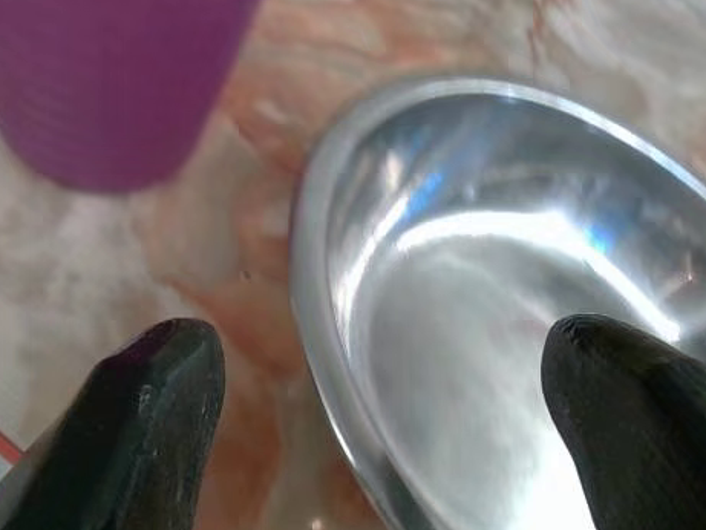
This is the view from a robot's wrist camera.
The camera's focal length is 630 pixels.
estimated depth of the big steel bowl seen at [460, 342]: 18.4 centimetres
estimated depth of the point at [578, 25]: 36.7 centimetres
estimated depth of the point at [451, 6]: 31.5 centimetres
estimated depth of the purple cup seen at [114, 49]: 12.3 centimetres
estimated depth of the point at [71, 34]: 12.0 centimetres
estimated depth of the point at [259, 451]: 14.9 centimetres
